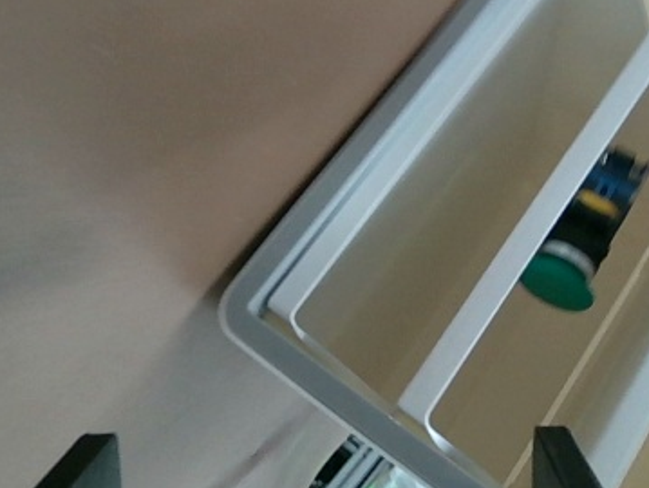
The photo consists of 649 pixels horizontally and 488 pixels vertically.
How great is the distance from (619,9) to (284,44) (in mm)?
216

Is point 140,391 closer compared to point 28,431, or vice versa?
point 28,431

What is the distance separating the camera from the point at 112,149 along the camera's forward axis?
0.597ft

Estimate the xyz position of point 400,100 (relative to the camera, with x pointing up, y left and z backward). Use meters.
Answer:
(0.062, -0.033, -0.296)

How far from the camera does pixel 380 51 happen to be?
0.903 feet

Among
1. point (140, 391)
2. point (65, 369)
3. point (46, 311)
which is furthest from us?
point (140, 391)

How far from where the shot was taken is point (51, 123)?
0.16 metres

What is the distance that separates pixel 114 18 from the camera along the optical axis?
0.15 meters

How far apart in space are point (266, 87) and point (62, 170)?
7.5 cm

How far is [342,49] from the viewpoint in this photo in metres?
0.25

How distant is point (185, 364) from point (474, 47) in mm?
185

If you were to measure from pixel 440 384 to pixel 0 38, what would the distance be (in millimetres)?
185

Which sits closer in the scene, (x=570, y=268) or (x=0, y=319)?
(x=0, y=319)

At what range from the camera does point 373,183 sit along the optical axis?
0.29 m

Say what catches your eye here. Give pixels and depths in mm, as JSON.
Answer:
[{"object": "green-capped button", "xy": [570, 253], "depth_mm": 314}]

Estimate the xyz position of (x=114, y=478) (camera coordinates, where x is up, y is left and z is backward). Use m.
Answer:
(-0.050, 0.044, -0.158)

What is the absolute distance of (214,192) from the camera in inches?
9.32

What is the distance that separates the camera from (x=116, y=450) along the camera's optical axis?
0.16 m
